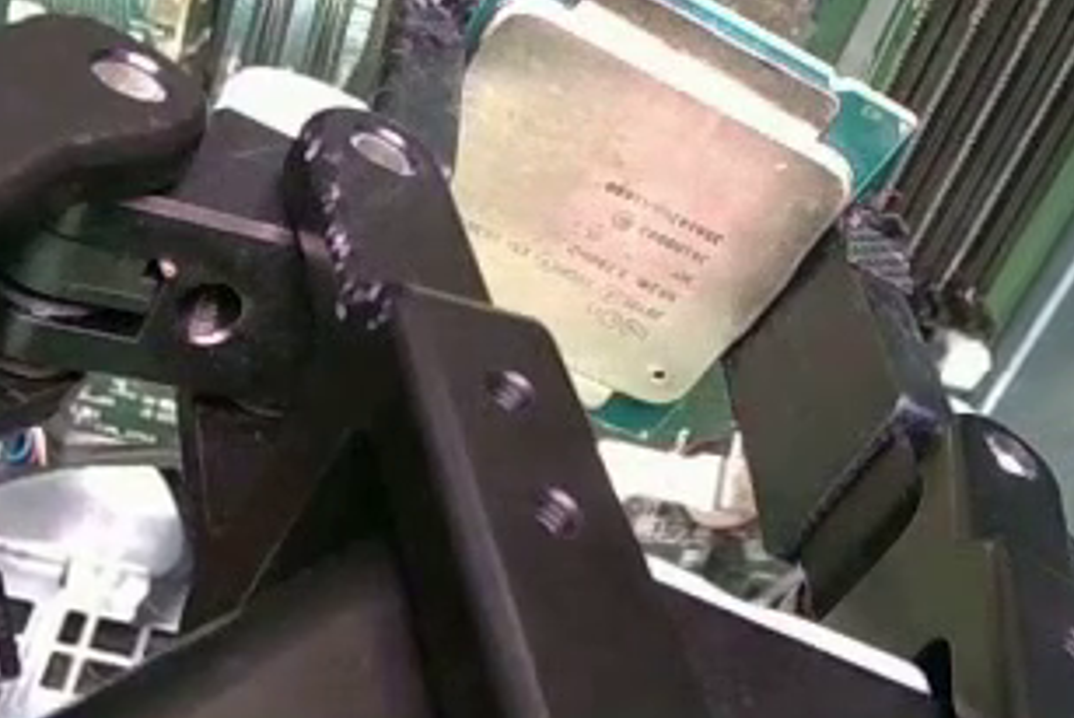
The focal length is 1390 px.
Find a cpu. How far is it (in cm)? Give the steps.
Pixel: (645, 218)
Opposite edges: (461, 93), (787, 277)
Size in the image = √((787 - 461)² + (277 - 93)²) = 374 px
Actual size ≈ 4.0 cm
Depth = focal length × actual size / size in the image = 1390 × 4.0 / 374 = 14.9 cm
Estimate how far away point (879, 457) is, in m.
0.13
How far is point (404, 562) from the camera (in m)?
0.08
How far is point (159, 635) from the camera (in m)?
0.34
